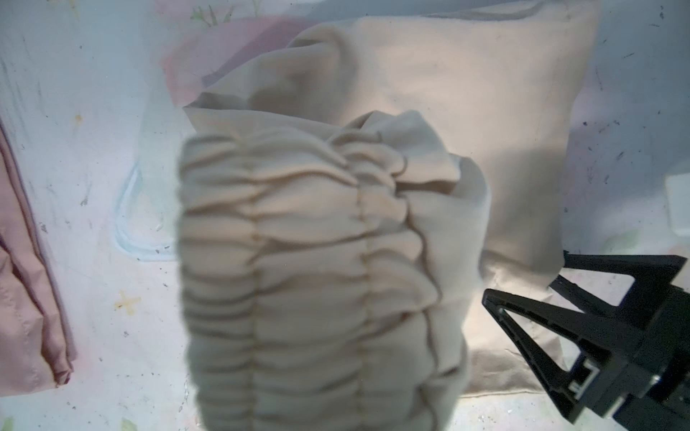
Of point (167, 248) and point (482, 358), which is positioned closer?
point (167, 248)

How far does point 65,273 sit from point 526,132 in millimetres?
402

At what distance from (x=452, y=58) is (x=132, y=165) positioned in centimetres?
25.5

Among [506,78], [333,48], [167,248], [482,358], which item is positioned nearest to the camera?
[333,48]

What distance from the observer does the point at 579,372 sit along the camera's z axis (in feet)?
0.437

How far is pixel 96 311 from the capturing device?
21.5cm

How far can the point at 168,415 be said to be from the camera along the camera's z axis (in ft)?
0.792

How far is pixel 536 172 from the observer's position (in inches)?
8.06

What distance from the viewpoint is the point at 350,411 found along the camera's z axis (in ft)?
0.234

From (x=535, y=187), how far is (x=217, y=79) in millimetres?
271

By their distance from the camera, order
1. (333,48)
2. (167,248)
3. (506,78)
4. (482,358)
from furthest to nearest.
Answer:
(482,358) > (167,248) > (506,78) > (333,48)

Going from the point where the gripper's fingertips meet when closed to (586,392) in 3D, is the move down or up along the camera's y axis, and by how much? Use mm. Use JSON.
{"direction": "down", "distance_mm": 26}

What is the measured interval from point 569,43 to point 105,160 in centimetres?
36.3

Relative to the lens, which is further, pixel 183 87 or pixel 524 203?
pixel 524 203

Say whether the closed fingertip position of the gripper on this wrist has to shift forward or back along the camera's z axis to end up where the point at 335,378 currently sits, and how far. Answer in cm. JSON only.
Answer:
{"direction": "back", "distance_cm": 1.8}

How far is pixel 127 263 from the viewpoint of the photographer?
0.207 m

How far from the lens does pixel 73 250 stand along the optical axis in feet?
0.665

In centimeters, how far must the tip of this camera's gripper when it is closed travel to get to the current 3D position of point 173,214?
18.3

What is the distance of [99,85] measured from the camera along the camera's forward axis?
0.178 meters

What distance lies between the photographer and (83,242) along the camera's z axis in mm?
201

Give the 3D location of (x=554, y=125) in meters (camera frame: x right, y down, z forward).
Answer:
(0.178, -0.082, 0.197)

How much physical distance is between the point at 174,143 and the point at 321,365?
0.646ft

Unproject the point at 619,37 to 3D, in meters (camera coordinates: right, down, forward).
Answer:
(0.218, -0.142, 0.188)

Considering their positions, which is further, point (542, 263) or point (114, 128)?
point (542, 263)

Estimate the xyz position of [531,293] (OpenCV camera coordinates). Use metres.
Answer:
(0.172, 0.049, 0.212)

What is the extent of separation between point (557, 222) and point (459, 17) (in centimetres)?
17.5

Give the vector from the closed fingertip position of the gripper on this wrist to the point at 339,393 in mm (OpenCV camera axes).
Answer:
(2, -5, -19)
